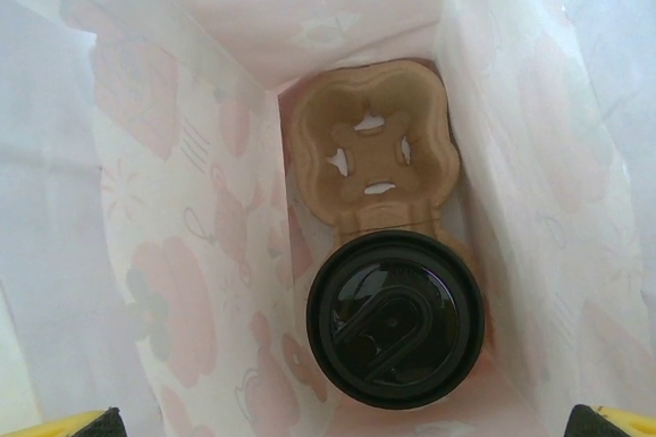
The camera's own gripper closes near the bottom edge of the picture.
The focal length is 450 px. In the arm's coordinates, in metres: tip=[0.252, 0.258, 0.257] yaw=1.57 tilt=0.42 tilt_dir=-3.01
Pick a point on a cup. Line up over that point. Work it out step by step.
Cup: pixel (394, 330)
Going straight down, the gripper lands at: (358, 325)
Gap right in the picture ≈ 0.018 m
Gap up in the picture ≈ -0.002 m
Picture right, in the arm's axes = (cos(yaw), sin(yaw)) = (cos(1.57), sin(1.57)) = (0.001, 1.000)
Picture up, in the arm's axes = (-sin(yaw), cos(yaw)) = (-1.000, 0.001)
Move = gap right × picture right + gap up × picture up = 0.018 × (0.001, 1.000) + (-0.002) × (-1.000, 0.001) = (0.002, 0.018) m
New position = tip + move = (0.252, 0.258) + (0.002, 0.018) = (0.254, 0.276) m
Distance to move = √(0.002² + 0.018²) = 0.018 m
Lined up to begin with (within 0.02 m)? 0.018 < 0.02, so yes
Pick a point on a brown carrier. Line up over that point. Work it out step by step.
Brown carrier: pixel (371, 149)
Going straight down, the gripper lands at: (358, 325)
Gap right in the picture ≈ 0.009 m
Gap up in the picture ≈ 0.111 m
Picture right, in the arm's axes = (cos(yaw), sin(yaw)) = (cos(1.57), sin(1.57)) = (0.001, 1.000)
Picture up, in the arm's axes = (-sin(yaw), cos(yaw)) = (-1.000, 0.001)
Move = gap right × picture right + gap up × picture up = 0.009 × (0.001, 1.000) + 0.111 × (-1.000, 0.001) = (-0.111, 0.009) m
New position = tip + move = (0.252, 0.258) + (-0.111, 0.009) = (0.141, 0.267) m
Distance to move = √((-0.111)² + 0.009²) = 0.111 m
Lined up to begin with (within 0.02 m)? 0.111 ≥ 0.02, so no
